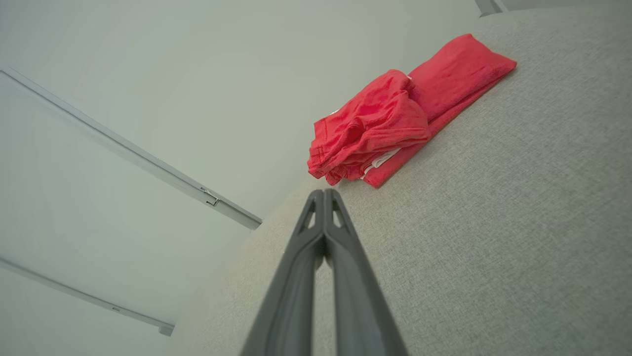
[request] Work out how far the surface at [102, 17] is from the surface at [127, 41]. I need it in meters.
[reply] That's roughly 0.07 meters.
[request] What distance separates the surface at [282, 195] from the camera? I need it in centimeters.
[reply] Looks like 86 centimeters.
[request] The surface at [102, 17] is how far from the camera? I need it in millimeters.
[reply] The camera is 544 millimeters from the surface at [102, 17].
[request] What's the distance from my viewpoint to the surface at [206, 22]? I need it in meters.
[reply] The camera is 0.57 meters from the surface at [206, 22].
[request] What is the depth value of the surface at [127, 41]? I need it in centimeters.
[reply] That's 58 centimeters.
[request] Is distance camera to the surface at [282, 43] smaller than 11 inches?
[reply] nope
